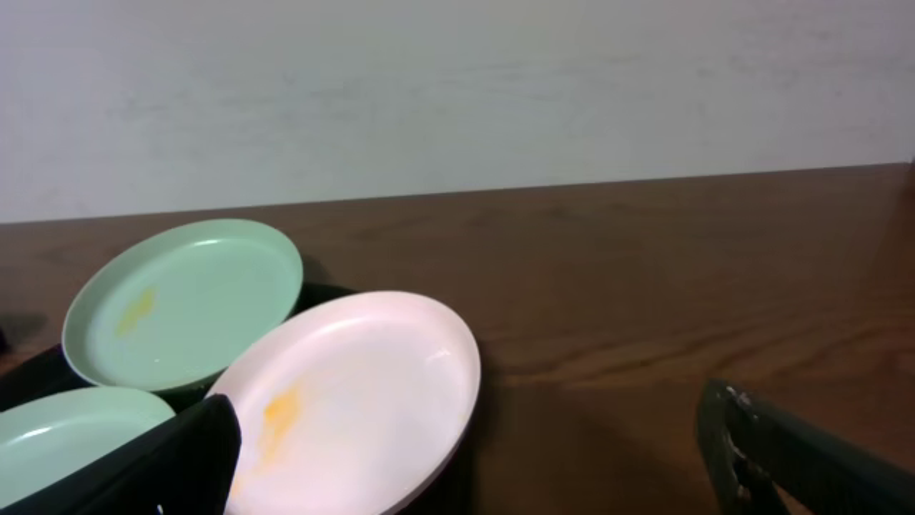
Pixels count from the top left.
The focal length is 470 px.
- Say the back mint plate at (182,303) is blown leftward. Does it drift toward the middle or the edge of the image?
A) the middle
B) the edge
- B) the edge
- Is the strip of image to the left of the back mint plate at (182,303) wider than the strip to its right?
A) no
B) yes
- A) no
